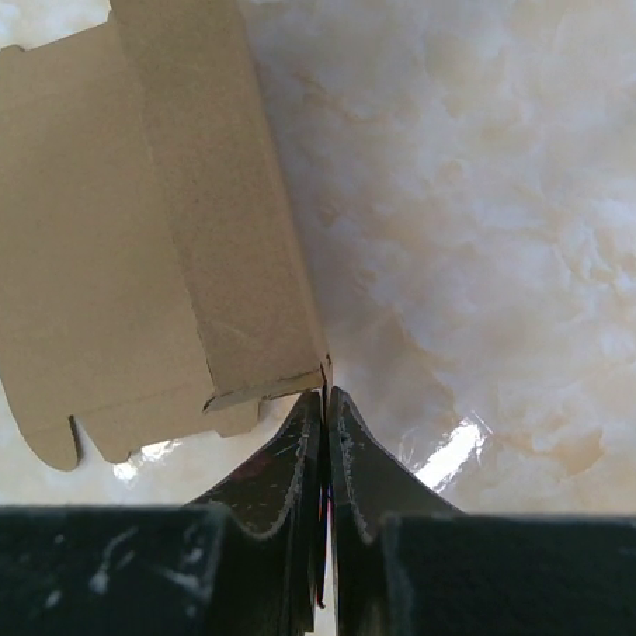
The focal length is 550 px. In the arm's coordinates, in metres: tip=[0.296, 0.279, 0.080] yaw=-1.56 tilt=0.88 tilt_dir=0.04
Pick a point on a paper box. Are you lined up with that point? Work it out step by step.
Paper box: at (118, 195)
Where the gripper would land if lowered straight down: (333, 383)
Error right in the image: about -0.084 m
Error up in the image: about 0.072 m
Image right, in the arm's axes = (cos(yaw), sin(yaw)) = (cos(-1.56), sin(-1.56)) = (0.011, -1.000)
Image up, in the arm's axes = (-sin(yaw), cos(yaw)) = (1.000, 0.011)
Move = error right * image right + error up * image up = -0.084 * (0.011, -1.000) + 0.072 * (1.000, 0.011) = (0.071, 0.085) m
Goal = tip + move = (0.296, 0.279) + (0.071, 0.085) = (0.367, 0.364) m
Length of the move = sqrt(0.071^2 + 0.085^2) = 0.111 m
Lined up (within 0.02 m)? 0.111 >= 0.02, so no
